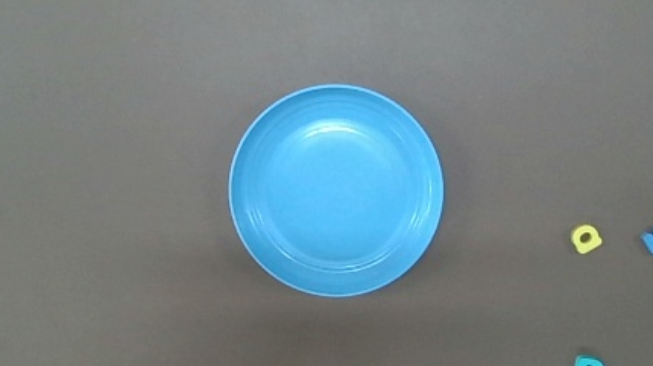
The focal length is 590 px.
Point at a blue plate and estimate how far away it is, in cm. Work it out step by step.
Pixel: (337, 176)
Endpoints: (230, 190), (442, 190)
Apparent size = 442 − 230 = 212 px
True size ≈ 19.6 cm
Depth = focal length × true size ÷ apparent size = 590 × 19.6 ÷ 212 = 54.5 cm
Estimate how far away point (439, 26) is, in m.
0.55
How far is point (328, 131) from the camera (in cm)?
55.6
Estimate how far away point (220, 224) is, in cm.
57.6
